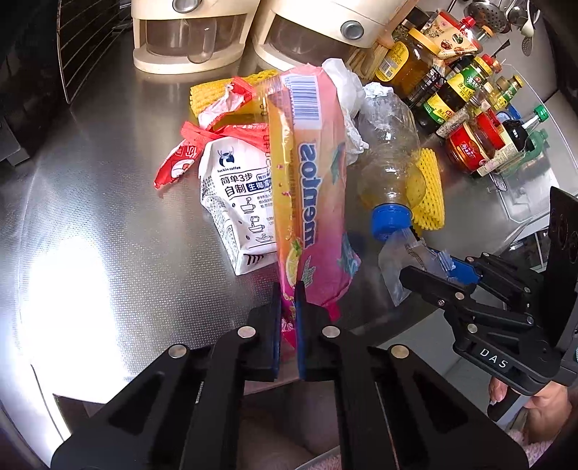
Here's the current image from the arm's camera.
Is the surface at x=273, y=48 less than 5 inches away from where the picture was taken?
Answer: nope
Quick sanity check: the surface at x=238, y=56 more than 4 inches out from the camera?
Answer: yep
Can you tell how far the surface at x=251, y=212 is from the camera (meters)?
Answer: approximately 0.125 meters
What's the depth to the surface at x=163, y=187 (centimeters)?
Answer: approximately 13.3 centimeters
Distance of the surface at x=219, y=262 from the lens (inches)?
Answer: approximately 5.1 inches
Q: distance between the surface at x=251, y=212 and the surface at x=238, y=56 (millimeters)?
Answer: approximately 232 millimeters
